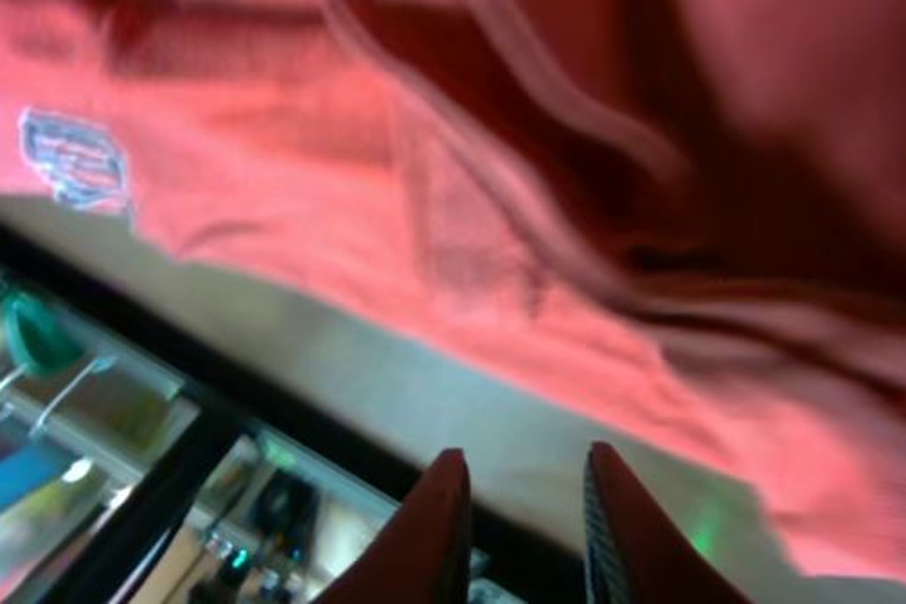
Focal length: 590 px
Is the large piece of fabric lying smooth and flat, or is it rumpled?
Rumpled, with folds
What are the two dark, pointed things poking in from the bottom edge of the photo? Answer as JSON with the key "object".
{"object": "gripper fingers"}
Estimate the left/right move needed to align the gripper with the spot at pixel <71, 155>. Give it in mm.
Left 122 mm
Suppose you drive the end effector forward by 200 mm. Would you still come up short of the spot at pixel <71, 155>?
No
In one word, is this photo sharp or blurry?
Blurry
